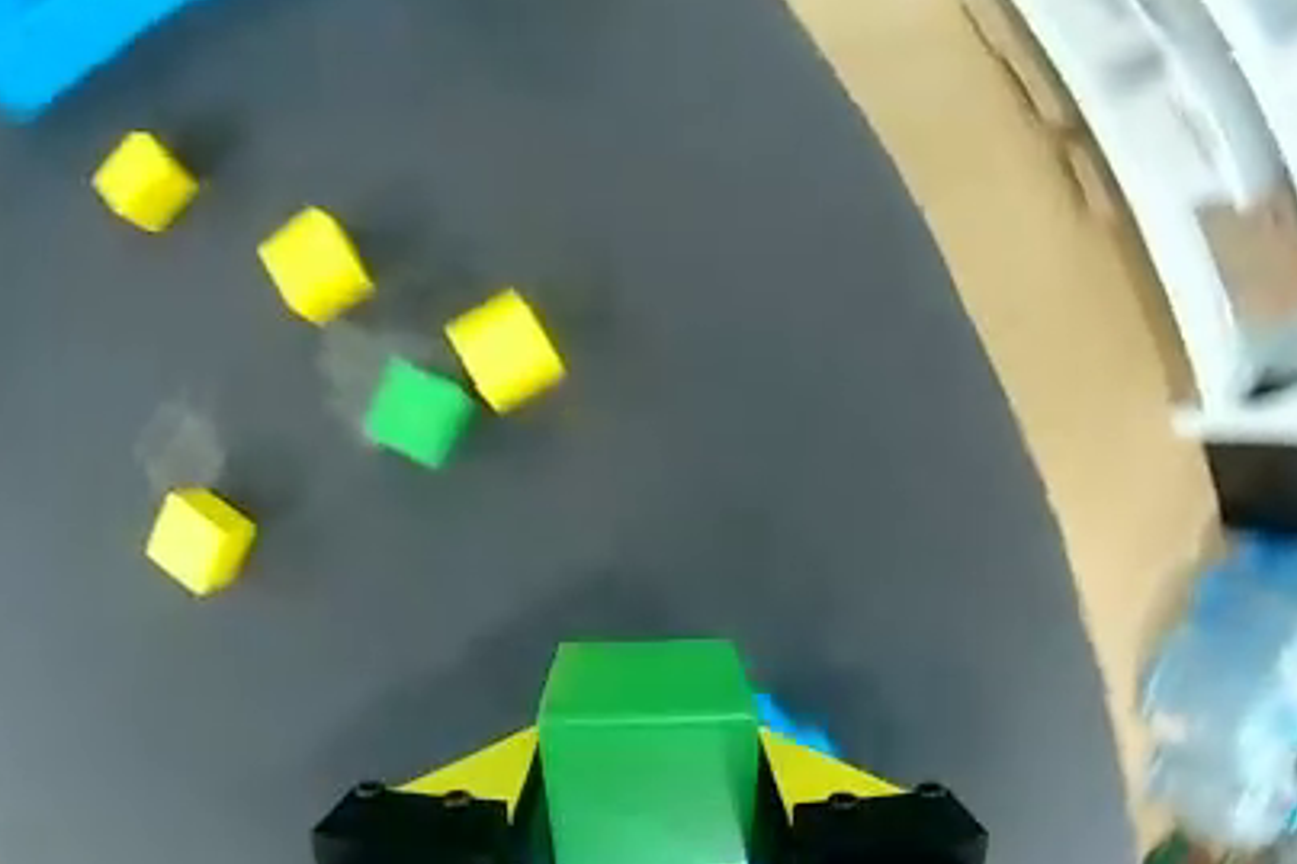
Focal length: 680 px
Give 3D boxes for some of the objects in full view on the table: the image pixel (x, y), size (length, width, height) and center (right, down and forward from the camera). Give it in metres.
1. yellow cube: [197, 537]; [0.039, 0.036, 0.029]; [-0.183, 0.039, 0.235] m
2. yellow cube: [313, 264]; [0.041, 0.032, 0.029]; [-0.130, -0.067, 0.245] m

